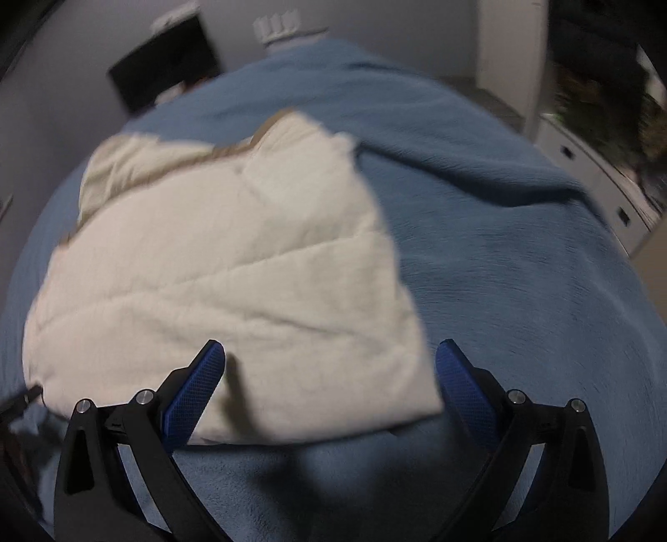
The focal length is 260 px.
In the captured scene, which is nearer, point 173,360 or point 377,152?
point 173,360

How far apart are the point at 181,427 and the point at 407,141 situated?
27.0 cm

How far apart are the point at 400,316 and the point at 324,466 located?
10.1cm

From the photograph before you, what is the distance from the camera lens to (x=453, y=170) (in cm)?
19.9

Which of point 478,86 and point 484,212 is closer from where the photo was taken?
point 484,212

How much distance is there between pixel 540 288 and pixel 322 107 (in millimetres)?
297

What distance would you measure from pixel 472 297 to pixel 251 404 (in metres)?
0.15

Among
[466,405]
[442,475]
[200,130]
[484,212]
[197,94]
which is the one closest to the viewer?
[466,405]

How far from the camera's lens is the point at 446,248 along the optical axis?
0.595ft

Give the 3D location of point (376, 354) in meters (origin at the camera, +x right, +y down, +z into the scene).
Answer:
(0.021, 0.040, 0.119)

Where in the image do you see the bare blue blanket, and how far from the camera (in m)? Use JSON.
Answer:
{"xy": [521, 271], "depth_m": 0.159}

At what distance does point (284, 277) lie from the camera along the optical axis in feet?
0.47

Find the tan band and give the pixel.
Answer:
(234, 150)

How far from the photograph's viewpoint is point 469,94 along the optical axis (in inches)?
54.64

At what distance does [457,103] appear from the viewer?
0.25 meters

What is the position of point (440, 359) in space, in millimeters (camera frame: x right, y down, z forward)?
(49, 39, 104)

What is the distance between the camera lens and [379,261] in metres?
0.15

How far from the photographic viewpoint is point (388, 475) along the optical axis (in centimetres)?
10.9

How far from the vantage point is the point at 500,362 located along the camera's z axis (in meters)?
0.14
